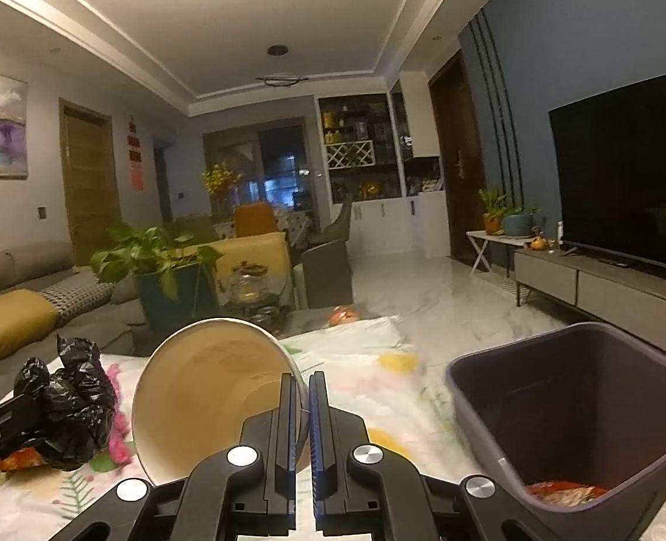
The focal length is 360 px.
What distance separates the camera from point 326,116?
4.764 meters

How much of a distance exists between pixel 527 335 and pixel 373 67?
402.3cm

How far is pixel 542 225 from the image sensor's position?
2373mm

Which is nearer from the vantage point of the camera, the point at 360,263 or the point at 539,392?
the point at 539,392

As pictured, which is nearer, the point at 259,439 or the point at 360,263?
the point at 259,439

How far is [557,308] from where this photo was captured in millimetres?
2027

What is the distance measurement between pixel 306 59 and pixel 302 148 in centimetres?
133.4

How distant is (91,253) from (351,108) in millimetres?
3796

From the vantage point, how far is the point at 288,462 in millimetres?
78

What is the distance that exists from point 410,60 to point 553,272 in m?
3.110

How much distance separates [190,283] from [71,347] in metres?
0.462

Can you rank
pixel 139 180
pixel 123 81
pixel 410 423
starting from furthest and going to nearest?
pixel 139 180 → pixel 123 81 → pixel 410 423

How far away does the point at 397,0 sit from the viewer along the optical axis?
102.02 inches

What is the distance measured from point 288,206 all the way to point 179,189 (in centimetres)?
163.0

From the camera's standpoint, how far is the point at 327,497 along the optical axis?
0.068 meters

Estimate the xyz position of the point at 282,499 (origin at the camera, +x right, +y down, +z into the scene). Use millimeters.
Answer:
(-10, 49, 66)

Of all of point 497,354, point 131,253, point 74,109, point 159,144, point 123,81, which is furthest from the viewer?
point 159,144

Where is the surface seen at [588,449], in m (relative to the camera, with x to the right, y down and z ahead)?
(0.326, 0.210, 0.327)

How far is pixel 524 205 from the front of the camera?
258.8 centimetres

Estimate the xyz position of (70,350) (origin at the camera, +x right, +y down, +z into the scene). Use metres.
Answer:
(-0.181, 0.053, 0.198)

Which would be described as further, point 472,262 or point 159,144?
point 159,144

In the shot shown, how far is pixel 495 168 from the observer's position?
2.961 m

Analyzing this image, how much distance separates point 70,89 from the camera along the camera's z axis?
2.276 m
